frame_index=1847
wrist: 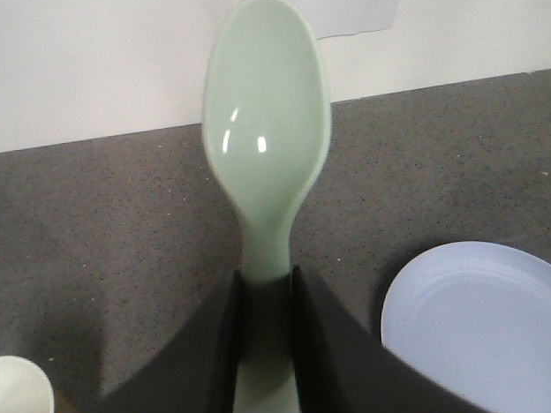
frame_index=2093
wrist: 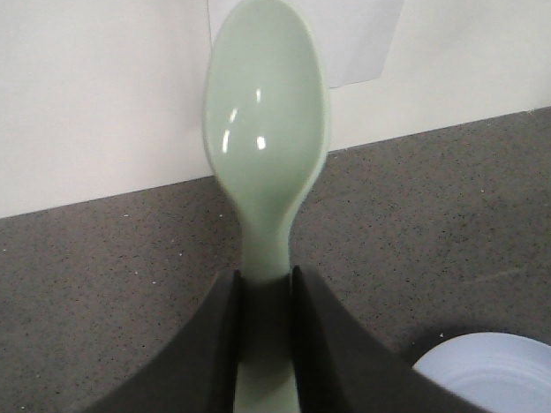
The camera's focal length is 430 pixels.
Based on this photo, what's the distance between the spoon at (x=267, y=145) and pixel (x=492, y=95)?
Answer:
57.7 cm
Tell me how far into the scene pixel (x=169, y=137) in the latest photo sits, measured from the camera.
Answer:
49.8 cm
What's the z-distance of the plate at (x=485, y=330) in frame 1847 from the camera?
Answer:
43.2 cm
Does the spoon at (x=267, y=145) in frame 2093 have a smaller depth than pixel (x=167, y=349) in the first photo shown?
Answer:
No
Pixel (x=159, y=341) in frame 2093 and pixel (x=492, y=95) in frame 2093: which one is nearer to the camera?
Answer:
Pixel (x=159, y=341) in frame 2093
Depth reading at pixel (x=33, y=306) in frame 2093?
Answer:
46.6 cm
